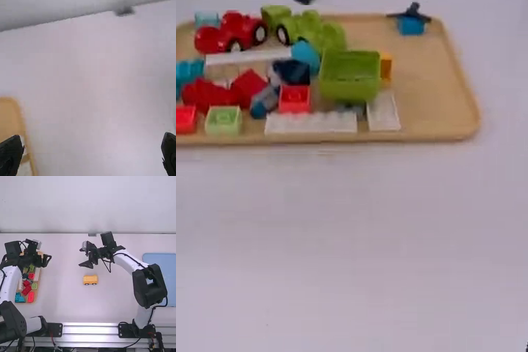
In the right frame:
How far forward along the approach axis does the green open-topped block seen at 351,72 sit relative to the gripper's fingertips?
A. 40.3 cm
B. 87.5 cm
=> A. 40.3 cm
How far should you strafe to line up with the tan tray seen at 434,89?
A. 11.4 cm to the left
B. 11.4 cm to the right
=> B. 11.4 cm to the right
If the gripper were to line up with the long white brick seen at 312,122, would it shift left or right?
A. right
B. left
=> B. left
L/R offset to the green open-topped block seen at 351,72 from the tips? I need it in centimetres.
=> 1.5 cm to the right
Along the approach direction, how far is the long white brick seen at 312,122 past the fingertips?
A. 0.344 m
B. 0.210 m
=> A. 0.344 m
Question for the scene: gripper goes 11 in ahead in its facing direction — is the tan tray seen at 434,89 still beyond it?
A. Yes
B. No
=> A. Yes
